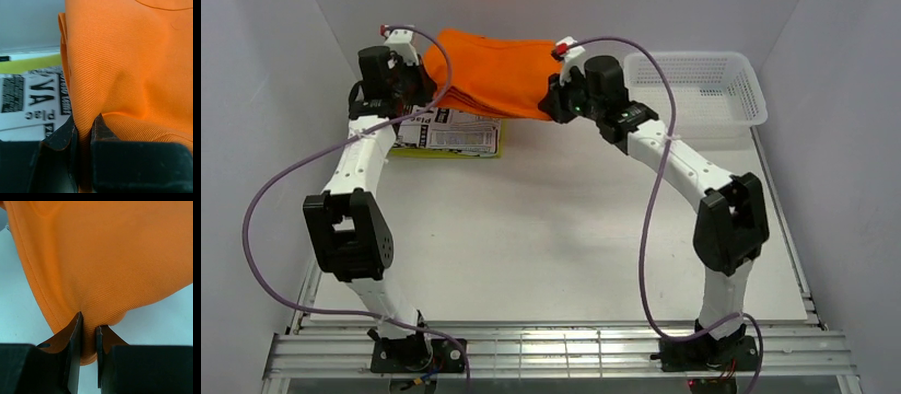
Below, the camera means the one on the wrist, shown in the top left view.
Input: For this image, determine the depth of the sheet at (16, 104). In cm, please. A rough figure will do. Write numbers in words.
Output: Thirty-one centimetres
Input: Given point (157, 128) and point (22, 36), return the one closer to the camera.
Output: Point (157, 128)
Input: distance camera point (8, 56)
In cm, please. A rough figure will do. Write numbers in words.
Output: Forty centimetres
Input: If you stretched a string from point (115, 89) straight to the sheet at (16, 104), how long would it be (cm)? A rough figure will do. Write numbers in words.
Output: Twenty-four centimetres
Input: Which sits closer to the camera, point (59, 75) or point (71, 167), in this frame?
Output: Point (71, 167)
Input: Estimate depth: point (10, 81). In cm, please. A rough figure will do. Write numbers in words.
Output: Thirty-two centimetres
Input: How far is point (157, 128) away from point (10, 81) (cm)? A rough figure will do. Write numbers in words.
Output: Thirty centimetres
